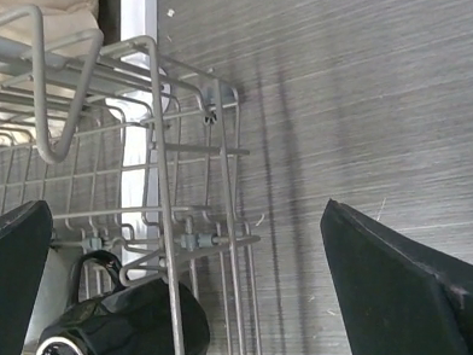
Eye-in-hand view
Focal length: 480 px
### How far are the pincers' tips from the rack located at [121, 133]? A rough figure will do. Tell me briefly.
It's 30 cm.

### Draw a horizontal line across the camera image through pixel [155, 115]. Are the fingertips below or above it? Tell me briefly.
In the camera image, the fingertips are below pixel [155, 115].

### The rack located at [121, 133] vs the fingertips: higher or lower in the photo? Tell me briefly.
In the photo, the rack located at [121, 133] appears higher than the fingertips.

